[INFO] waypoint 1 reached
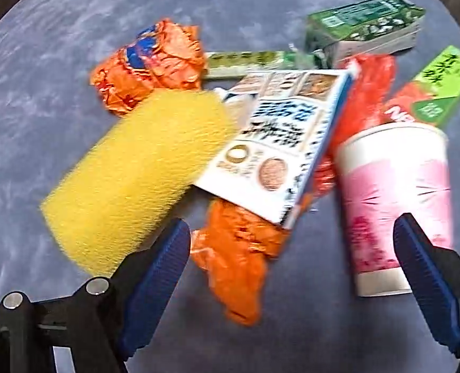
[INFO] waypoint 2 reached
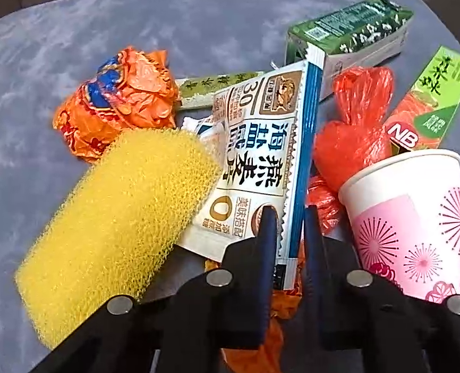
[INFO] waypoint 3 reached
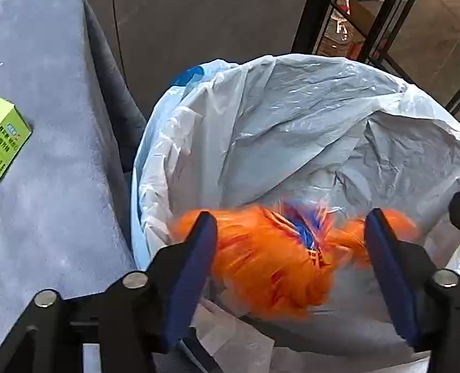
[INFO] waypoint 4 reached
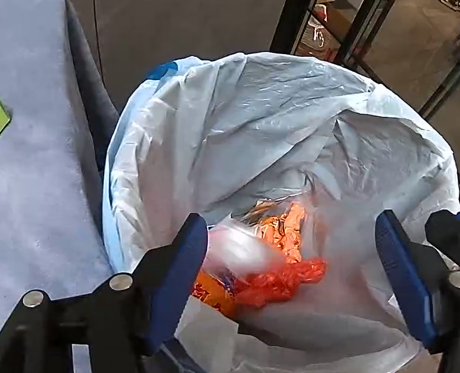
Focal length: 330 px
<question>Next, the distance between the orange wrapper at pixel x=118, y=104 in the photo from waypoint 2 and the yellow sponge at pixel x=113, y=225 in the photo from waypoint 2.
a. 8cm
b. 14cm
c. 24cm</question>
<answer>a</answer>
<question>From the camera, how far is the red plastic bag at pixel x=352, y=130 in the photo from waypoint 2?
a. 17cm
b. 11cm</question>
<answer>a</answer>
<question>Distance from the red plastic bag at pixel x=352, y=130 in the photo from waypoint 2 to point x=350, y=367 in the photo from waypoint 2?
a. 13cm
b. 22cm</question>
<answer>a</answer>
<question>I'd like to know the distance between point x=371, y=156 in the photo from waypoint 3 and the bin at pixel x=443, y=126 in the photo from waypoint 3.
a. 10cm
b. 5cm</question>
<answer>a</answer>
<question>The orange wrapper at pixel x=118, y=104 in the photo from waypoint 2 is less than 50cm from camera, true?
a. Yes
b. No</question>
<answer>a</answer>
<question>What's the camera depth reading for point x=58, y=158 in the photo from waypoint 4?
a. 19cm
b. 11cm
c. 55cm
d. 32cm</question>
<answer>a</answer>
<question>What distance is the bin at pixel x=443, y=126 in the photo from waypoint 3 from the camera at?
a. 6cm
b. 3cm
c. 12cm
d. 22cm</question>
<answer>d</answer>
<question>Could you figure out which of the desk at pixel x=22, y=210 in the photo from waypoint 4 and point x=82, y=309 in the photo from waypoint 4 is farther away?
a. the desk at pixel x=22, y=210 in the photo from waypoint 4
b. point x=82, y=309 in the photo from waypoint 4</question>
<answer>a</answer>
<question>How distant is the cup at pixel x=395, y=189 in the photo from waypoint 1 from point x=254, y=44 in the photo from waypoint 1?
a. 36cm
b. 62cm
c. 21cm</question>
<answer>c</answer>
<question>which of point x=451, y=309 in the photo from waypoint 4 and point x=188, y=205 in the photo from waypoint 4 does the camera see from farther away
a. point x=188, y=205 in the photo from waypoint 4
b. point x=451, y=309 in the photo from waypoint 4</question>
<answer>a</answer>
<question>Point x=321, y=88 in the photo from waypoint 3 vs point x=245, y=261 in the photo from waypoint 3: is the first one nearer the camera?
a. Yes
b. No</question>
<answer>b</answer>
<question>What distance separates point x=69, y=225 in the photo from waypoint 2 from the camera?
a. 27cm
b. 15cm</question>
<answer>b</answer>
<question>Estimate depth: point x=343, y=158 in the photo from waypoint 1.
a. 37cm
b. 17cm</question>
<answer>b</answer>
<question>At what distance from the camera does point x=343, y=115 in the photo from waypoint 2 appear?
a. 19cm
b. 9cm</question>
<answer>a</answer>
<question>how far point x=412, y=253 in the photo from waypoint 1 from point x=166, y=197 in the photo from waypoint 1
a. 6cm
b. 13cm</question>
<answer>b</answer>
